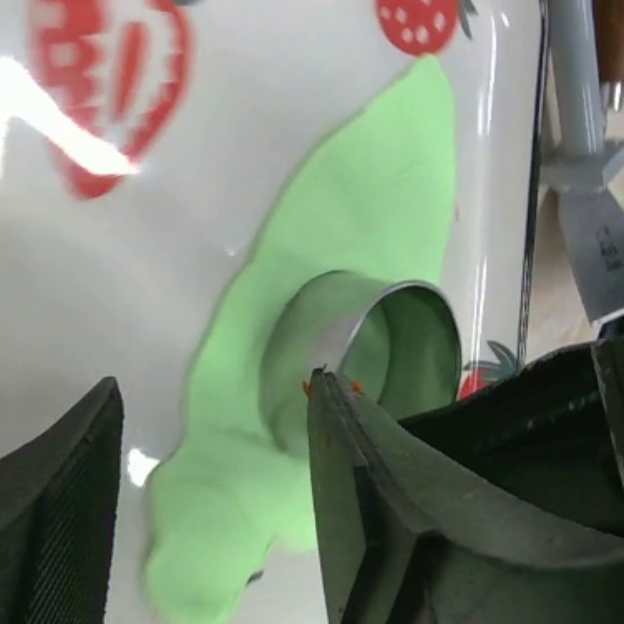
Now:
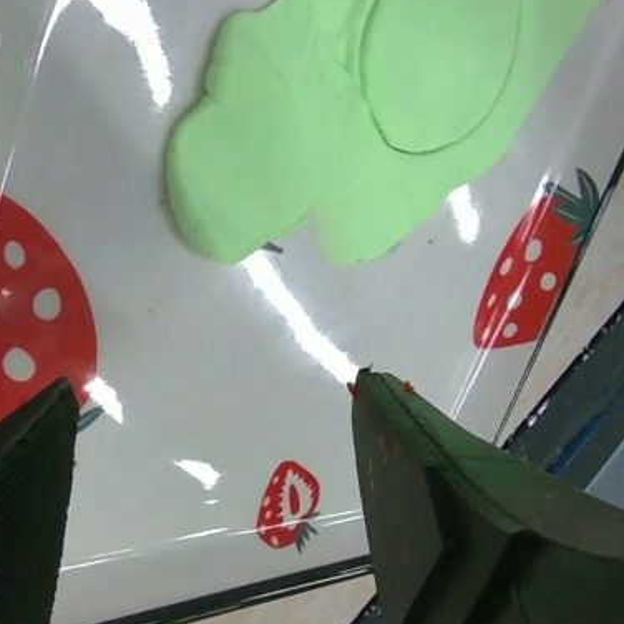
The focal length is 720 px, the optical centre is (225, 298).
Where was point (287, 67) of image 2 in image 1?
[213, 468]
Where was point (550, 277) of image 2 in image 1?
hidden
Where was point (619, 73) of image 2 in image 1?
[493, 257]
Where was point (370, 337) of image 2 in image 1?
hidden
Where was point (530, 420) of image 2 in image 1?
hidden
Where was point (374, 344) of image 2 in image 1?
hidden
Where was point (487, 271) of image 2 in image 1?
hidden
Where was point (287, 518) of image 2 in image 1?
out of view
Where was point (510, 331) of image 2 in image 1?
hidden
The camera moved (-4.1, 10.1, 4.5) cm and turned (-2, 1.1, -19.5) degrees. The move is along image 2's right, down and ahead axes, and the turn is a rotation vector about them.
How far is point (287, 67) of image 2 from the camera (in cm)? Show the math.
In image 1: (213, 468)
Lens distortion: small
With the camera's turn undone = (213, 468) rotated by (2, -1.1, 19.5) degrees = (148, 426)
Parallax in y = 426 - 67 = 359 px
Pixels from centre = 426 - 298 = 128 px
Depth = (focal length · move down - pixels from centre · move ahead) / parallax = (720 · 10.1 - 128 · 4.5) / 359 = (7272 - 576) / 359 = 6696 / 359 = 18.7 cm
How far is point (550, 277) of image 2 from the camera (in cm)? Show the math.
In image 1: hidden, so can't triangulate
Estimated depth ≈ 30.1 cm
